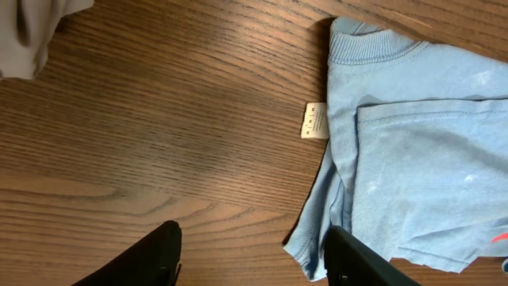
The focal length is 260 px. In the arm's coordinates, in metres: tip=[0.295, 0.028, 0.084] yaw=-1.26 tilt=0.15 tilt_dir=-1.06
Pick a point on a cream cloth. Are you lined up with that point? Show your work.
Cream cloth: at (32, 32)
Spot straight below the gripper: (234, 136)
Error right in the image ~ -0.079 m
Error up in the image ~ 0.068 m
Image right, in the arm's axes = (cos(yaw), sin(yaw)) = (cos(-1.26), sin(-1.26)) = (0.306, -0.952)
Image up, in the arm's axes = (-sin(yaw), cos(yaw)) = (0.952, 0.306)
Move = error right * image right + error up * image up = -0.079 * (0.306, -0.952) + 0.068 * (0.952, 0.306) = (0.041, 0.096) m
Target = tip + move = (0.295, 0.028) + (0.041, 0.096) = (0.336, 0.124) m
Length of the move = sqrt(0.041**2 + 0.096**2) = 0.104 m
Lined up (within 0.02 m)? 0.104 >= 0.02, so no
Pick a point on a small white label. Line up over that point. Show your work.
Small white label: at (315, 121)
Spot straight below the gripper: (234, 136)
Error right in the image ~ 0.058 m
Error up in the image ~ 0.009 m
Image right, in the arm's axes = (cos(yaw), sin(yaw)) = (cos(-1.26), sin(-1.26)) = (0.306, -0.952)
Image up, in the arm's axes = (-sin(yaw), cos(yaw)) = (0.952, 0.306)
Move = error right * image right + error up * image up = 0.058 * (0.306, -0.952) + 0.009 * (0.952, 0.306) = (0.026, -0.052) m
Target = tip + move = (0.295, 0.028) + (0.026, -0.052) = (0.321, -0.024) m
Length of the move = sqrt(0.026**2 + (-0.052)**2) = 0.058 m
Lined up already (within 0.02 m)? 0.058 >= 0.02, so no
